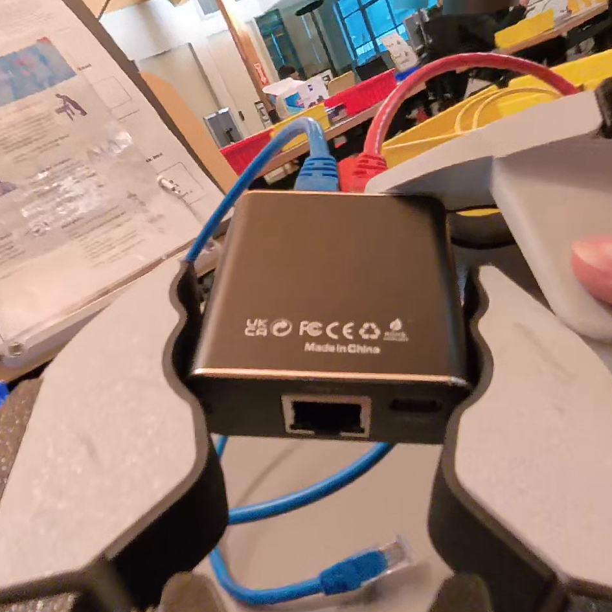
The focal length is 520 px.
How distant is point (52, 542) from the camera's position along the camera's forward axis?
0.065m

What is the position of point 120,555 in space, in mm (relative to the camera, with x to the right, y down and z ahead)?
(-22, 30, 63)

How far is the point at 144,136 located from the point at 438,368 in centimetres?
53.6

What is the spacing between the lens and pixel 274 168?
2.053 meters

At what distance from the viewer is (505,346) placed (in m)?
0.094

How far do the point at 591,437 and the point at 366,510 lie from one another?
20.1 cm

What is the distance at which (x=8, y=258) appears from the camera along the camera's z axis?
48.8 cm

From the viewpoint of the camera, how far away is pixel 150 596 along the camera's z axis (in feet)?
0.226

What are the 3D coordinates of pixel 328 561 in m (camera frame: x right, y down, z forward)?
(0.011, 0.119, 0.240)

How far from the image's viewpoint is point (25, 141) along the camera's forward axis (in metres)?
0.526

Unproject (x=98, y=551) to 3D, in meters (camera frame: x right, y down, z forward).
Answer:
(-0.025, 0.029, 0.063)

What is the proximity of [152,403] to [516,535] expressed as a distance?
0.056m

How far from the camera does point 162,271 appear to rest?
0.120m

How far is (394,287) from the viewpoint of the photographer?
108mm

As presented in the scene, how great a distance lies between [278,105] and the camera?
104.52 inches
